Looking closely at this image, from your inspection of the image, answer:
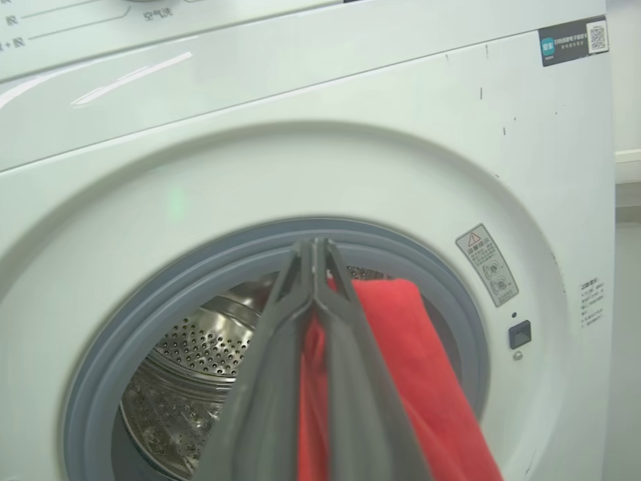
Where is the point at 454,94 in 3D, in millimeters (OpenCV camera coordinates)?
(86, -94, 216)

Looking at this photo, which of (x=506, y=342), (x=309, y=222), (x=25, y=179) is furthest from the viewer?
(x=506, y=342)

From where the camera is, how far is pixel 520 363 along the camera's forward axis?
0.326 m

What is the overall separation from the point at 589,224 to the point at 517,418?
0.681 feet

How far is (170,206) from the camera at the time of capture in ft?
0.673

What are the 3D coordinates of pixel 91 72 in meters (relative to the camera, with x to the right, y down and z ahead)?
(-0.115, -0.084, 0.165)

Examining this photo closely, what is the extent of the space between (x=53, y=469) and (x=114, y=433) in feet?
0.148

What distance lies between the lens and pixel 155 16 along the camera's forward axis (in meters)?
0.167

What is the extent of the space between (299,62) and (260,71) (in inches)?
0.88

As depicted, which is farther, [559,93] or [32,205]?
[559,93]

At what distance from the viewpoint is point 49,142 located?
6.62 inches

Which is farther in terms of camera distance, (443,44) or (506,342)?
(506,342)

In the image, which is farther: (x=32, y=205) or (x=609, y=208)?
(x=609, y=208)

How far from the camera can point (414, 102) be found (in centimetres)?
21.0

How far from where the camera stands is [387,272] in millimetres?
255

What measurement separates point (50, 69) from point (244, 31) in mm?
98

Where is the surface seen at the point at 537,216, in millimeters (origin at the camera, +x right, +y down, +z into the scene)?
(165, -18, 259)

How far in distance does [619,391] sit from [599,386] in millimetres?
555

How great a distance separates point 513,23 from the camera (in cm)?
21.5

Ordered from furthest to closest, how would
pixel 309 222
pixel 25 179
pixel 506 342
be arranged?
pixel 506 342 → pixel 309 222 → pixel 25 179

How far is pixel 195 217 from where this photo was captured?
21.1cm

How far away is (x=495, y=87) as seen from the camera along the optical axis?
22.2 centimetres

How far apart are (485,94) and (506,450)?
35.1cm
